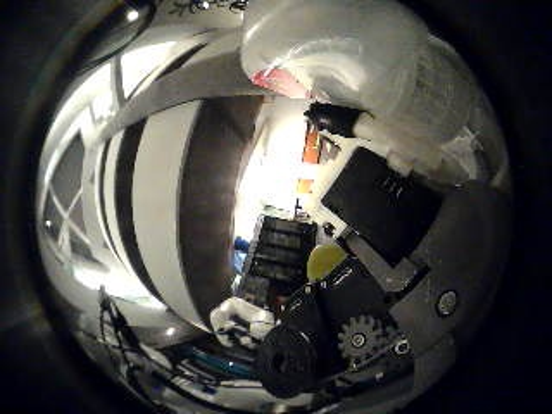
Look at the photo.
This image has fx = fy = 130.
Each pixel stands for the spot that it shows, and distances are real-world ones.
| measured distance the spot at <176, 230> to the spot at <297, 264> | 319 centimetres |
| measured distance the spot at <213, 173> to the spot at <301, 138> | 435 centimetres |
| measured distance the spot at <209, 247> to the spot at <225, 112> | 248 centimetres |
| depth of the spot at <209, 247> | 240 centimetres |
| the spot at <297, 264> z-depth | 356 centimetres |
